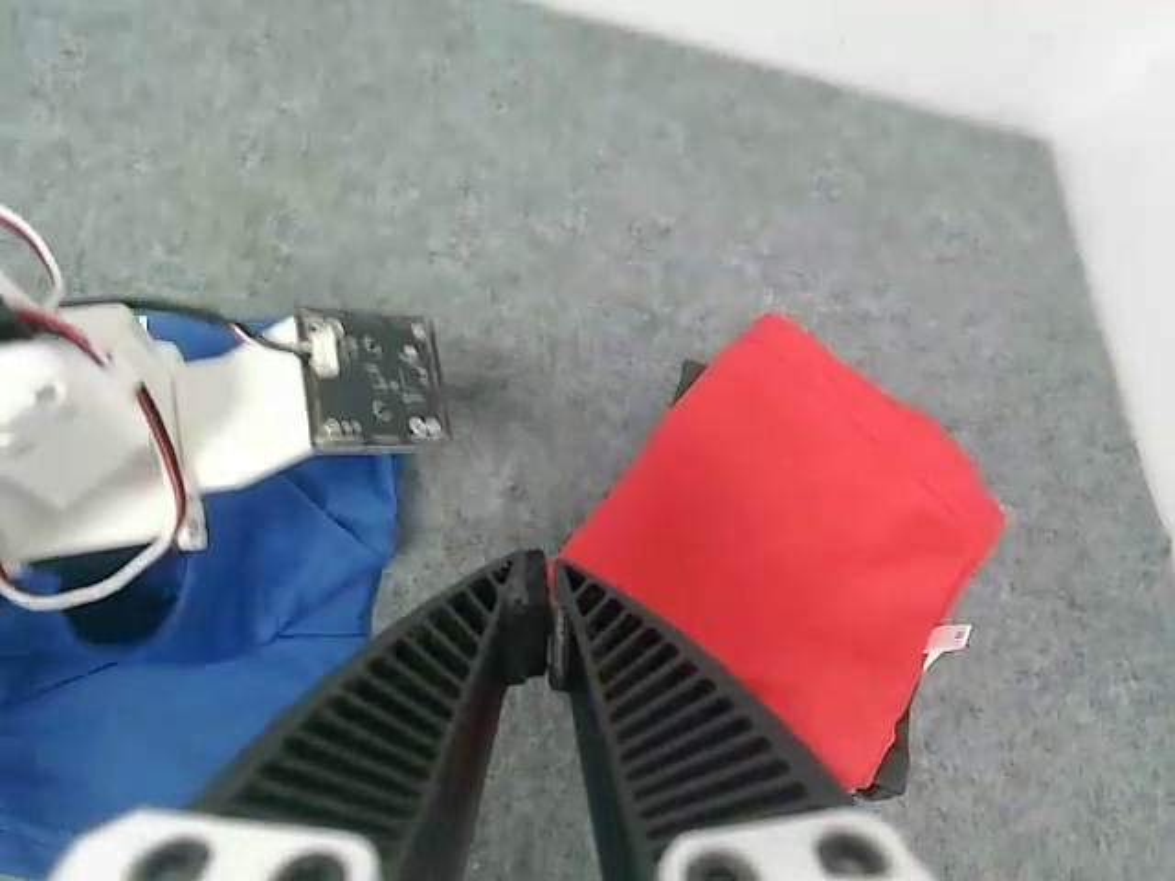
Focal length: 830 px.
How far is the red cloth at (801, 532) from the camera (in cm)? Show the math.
Physical span ≈ 13.6 cm
Opposite edges: (662, 419), (928, 636)
Span in pixels = √((928 - 662)² + (636 - 419)²) = 343 px
Depth = focal length × physical span / span in pixels = 830 × 13.6 / 343 = 32.9 cm
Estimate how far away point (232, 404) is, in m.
0.225
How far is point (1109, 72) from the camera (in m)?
0.539
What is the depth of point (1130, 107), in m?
0.530
